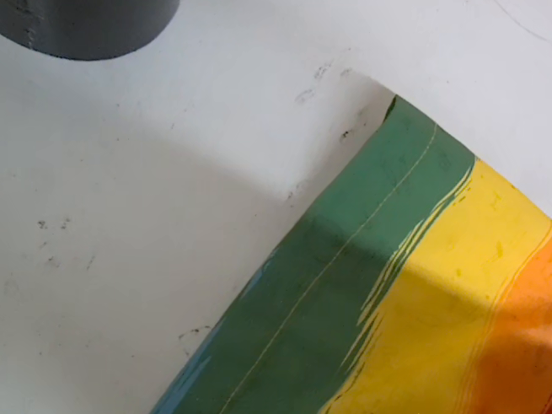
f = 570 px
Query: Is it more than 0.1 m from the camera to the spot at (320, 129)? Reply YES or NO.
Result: YES
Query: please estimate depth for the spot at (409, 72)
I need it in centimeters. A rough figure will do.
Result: 31 cm
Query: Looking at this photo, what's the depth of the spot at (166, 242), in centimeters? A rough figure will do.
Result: 24 cm
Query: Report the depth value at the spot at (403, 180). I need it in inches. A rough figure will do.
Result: 11 in
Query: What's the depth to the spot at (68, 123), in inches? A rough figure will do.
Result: 10 in
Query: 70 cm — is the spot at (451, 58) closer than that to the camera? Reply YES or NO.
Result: YES
